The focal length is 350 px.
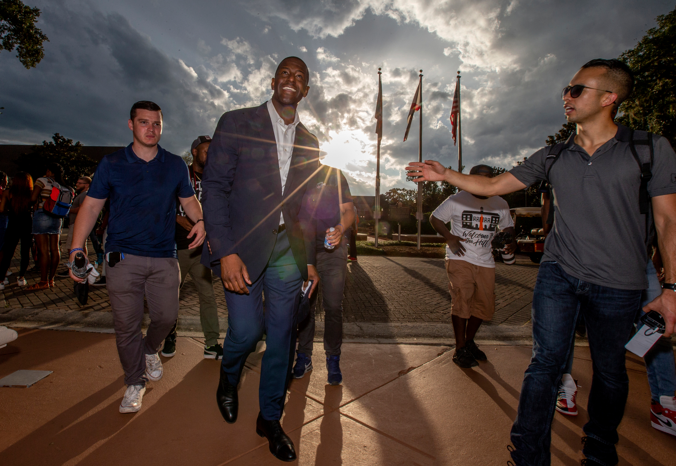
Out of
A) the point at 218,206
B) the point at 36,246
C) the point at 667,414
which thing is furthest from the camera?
the point at 36,246

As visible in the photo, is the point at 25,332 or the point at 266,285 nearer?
the point at 266,285

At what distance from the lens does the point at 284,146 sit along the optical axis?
2.31m

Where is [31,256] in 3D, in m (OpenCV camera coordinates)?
(-8.89, 0.69, 10.29)

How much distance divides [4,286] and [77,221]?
551 cm

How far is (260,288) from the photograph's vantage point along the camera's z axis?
2.18 m

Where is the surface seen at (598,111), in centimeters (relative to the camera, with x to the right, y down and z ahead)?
(146, -68, 199)

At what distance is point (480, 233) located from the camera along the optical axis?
146 inches

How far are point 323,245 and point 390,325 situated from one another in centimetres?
195

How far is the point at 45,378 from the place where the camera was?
286 centimetres

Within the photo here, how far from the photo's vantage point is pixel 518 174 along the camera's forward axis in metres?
2.25

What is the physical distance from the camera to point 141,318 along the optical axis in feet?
8.66

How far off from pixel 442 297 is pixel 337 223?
14.3ft

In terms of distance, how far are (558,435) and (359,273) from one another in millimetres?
6612

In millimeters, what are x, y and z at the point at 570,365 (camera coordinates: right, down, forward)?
(1800, 1024, 2740)

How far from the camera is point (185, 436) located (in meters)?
2.21

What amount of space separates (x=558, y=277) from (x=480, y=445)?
115 cm

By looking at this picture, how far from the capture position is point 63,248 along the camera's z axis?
1197cm

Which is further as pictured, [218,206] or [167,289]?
[167,289]

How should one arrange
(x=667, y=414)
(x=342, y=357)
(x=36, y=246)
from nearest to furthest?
(x=667, y=414) < (x=342, y=357) < (x=36, y=246)

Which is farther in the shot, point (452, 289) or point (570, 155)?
point (452, 289)

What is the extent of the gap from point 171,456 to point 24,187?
6.14 meters

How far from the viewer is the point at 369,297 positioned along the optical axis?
6250mm
